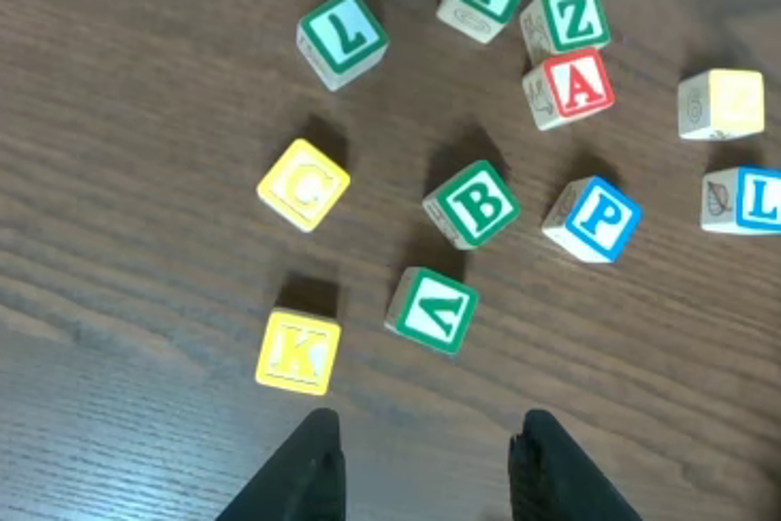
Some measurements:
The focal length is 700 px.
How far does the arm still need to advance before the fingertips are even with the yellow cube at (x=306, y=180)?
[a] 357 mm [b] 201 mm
b

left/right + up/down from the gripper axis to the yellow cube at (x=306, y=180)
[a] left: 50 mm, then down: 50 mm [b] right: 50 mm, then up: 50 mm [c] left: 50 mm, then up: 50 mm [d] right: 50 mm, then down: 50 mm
a

